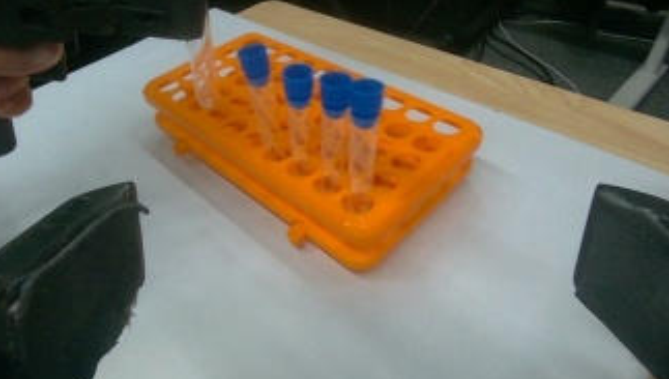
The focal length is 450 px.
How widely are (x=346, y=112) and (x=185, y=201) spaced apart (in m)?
0.16

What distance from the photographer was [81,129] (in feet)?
1.32

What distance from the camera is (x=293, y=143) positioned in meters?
0.26

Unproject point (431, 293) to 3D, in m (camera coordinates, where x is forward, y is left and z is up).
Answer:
(0.265, -0.056, -0.060)

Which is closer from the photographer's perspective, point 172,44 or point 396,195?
point 396,195

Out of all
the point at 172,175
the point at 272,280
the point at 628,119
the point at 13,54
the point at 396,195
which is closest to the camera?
the point at 13,54

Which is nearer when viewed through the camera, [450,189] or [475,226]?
[475,226]

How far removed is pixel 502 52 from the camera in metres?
1.70

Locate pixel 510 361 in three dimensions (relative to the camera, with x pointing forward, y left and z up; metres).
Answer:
(0.234, -0.089, -0.087)

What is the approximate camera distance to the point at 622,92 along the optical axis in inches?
55.76

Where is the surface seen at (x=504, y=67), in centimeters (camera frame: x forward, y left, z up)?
(162.7, -60.7, 43.9)

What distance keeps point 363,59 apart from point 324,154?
0.927 ft

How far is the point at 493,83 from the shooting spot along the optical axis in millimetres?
452

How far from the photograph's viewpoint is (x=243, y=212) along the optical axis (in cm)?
31.8

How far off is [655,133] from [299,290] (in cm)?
32.7

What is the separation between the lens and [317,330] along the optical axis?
0.825 ft

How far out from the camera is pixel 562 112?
0.41m

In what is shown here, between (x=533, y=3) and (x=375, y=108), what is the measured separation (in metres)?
2.05

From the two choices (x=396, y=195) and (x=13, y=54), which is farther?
(x=396, y=195)

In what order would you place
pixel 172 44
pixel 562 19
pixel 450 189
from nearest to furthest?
pixel 450 189 → pixel 172 44 → pixel 562 19

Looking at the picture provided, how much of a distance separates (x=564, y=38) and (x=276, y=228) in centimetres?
181.5

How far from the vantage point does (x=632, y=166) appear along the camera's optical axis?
1.081 ft

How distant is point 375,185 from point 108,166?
23.1 centimetres
